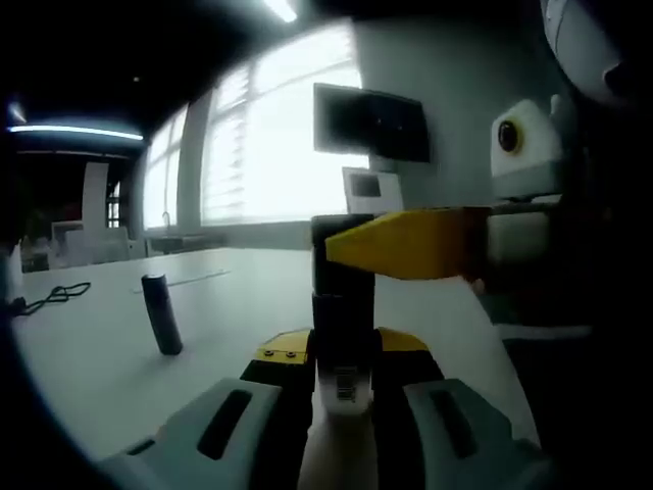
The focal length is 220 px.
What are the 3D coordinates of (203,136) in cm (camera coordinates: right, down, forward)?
(-148.7, -117.6, 194.9)

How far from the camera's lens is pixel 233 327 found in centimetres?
23.0

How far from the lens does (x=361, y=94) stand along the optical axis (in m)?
0.904

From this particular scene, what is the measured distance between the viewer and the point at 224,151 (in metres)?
1.784

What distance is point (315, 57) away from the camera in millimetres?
1368

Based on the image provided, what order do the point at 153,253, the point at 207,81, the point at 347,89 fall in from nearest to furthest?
the point at 347,89, the point at 153,253, the point at 207,81

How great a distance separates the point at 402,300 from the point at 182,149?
305.4cm

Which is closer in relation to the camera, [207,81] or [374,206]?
[374,206]

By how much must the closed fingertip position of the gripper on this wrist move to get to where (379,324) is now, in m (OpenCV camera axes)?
(0.056, 0.050, 0.115)

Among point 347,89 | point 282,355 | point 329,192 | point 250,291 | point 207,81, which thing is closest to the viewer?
point 282,355

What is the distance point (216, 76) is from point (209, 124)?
832 mm

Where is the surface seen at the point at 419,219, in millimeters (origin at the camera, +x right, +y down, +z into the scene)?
(31, -7, 74)

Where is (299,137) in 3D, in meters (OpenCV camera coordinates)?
(-0.251, -0.745, 1.450)

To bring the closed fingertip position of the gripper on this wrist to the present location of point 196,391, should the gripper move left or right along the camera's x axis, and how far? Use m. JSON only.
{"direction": "left", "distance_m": 0.101}

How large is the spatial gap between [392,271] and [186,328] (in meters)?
0.263

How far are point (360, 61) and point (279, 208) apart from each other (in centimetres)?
129.2

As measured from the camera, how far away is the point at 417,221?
0.074 metres

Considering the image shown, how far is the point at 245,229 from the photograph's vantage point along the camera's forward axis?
168.7cm

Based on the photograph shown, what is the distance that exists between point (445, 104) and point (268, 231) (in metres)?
1.505

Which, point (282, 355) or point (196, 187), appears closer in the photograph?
point (282, 355)

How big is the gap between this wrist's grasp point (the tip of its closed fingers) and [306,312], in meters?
0.173

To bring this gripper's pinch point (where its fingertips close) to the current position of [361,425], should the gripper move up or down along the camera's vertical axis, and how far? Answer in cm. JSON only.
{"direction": "down", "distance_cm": 6.0}

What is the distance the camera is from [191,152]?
2046 mm

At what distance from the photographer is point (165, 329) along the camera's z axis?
0.481 feet

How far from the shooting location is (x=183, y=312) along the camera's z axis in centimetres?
25.2

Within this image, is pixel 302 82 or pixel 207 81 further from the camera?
pixel 207 81

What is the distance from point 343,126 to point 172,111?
3404 millimetres
